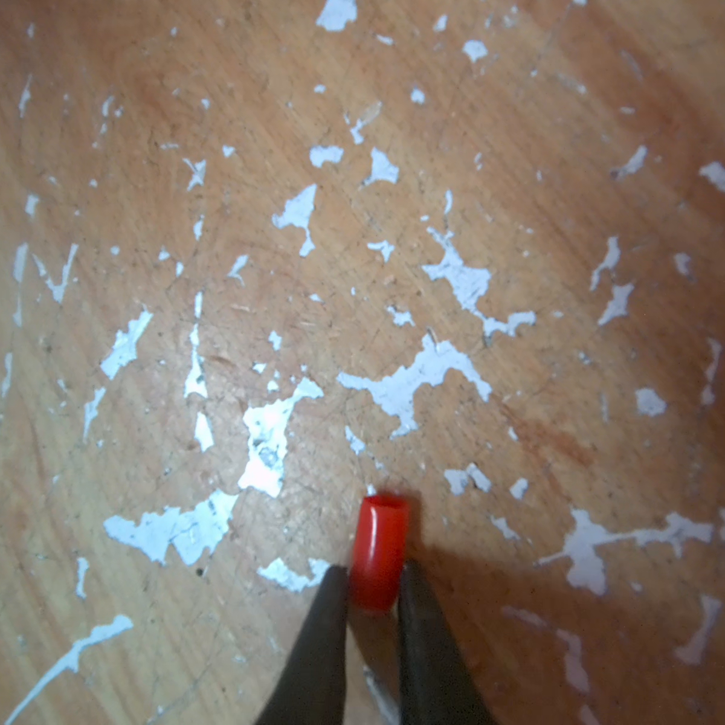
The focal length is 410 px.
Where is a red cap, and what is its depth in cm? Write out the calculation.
Pixel: (385, 512)
Edge pixels: (353, 548), (404, 556)
Apparent span = sqrt((404 - 353)^2 + (556 - 548)^2) = 52 px
Physical span: about 1.2 cm
Distance from the camera = focal length * physical span / apparent span = 410 * 1.2 / 52 = 9.5 cm
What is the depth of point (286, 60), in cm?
11.0
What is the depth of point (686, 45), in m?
0.094
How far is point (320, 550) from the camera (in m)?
0.103
